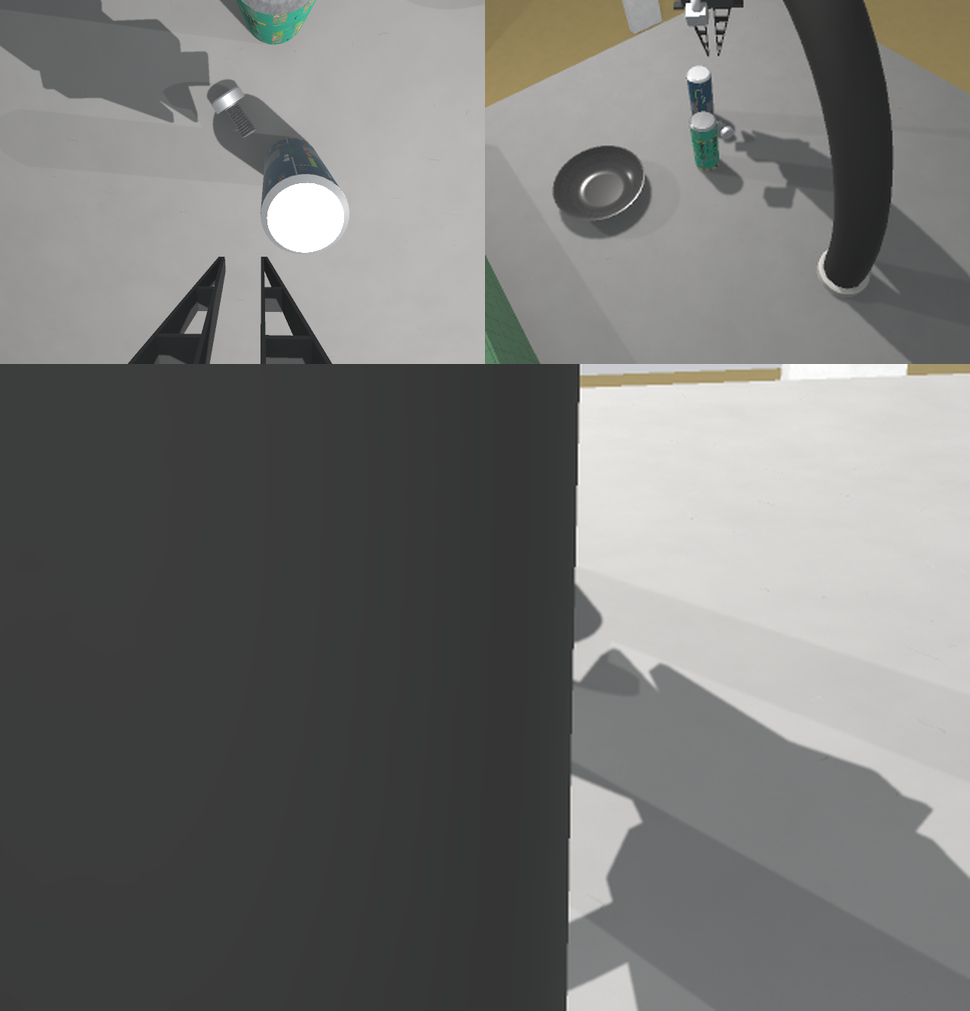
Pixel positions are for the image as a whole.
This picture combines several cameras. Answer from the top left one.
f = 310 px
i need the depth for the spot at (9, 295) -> 0.394 m
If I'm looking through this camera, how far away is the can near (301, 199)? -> 0.179 m
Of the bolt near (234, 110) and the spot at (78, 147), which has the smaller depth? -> the bolt near (234, 110)
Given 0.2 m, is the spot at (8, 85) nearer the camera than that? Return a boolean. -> false
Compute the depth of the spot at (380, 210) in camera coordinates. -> 0.316 m
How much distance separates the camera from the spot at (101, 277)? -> 0.372 m
